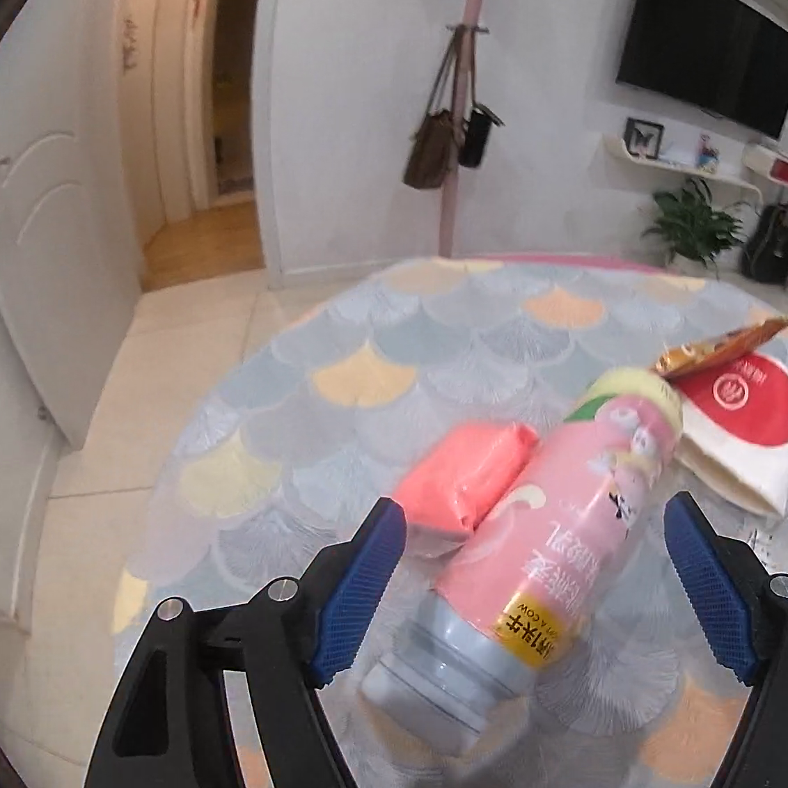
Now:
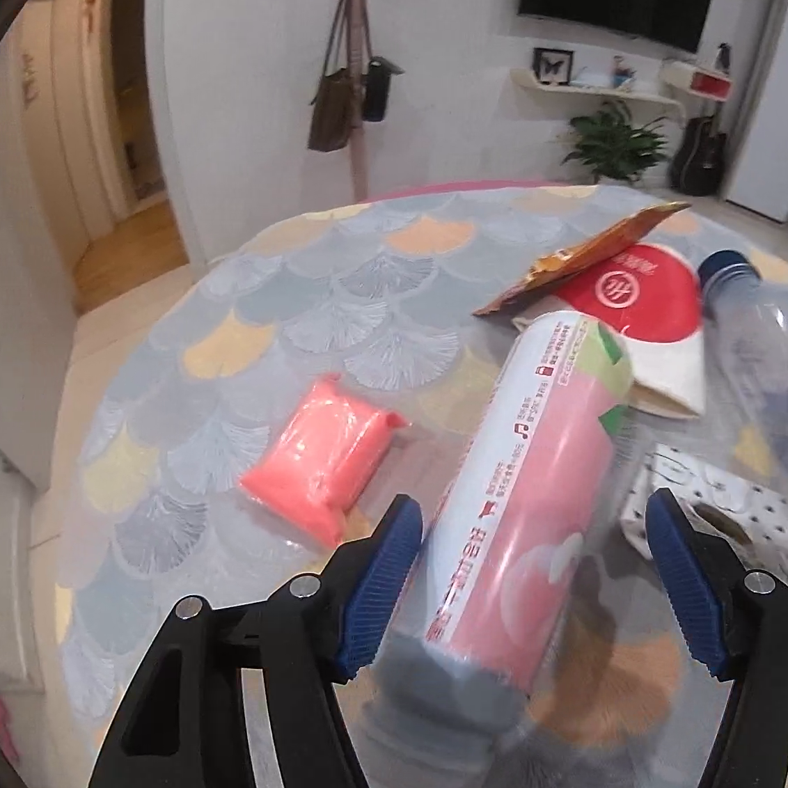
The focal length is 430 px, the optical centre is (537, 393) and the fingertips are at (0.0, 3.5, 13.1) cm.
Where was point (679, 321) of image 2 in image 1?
[779, 429]
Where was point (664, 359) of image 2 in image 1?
[761, 461]
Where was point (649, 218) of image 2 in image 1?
[768, 330]
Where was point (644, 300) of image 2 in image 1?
[752, 406]
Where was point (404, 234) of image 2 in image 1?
[540, 302]
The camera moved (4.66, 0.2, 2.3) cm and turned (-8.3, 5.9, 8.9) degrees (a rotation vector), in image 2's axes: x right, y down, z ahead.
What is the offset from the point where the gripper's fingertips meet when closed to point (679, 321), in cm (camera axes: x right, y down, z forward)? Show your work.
Same point in image 1: (779, 429)
Lens distortion: too large to triangulate
Estimated depth ≈ 19.3 cm
Right of the camera ≈ 6.7 cm
Down from the camera ≈ -3.4 cm
Offset = (right, down, depth) - fingertips = (6.7, -3.4, 19.3) - (0.0, 3.5, 13.1) = (6.7, -6.9, 6.2) cm
Between the fingers? no
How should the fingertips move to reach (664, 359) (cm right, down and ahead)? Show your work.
Same point in image 1: (761, 461)
Lens distortion: too large to triangulate
Estimated depth ≈ 18.5 cm
Right of the camera = (x - centre x) · depth / focal length = (664 - 537) · 18.5 / 430 = 5.5 cm
Down from the camera = (y - centre y) · depth / focal length = (359 - 393) · 18.5 / 430 = -1.5 cm
Offset = (right, down, depth) - fingertips = (5.5, -1.5, 18.5) - (0.0, 3.5, 13.1) = (5.5, -5.0, 5.4) cm
Between the fingers? no
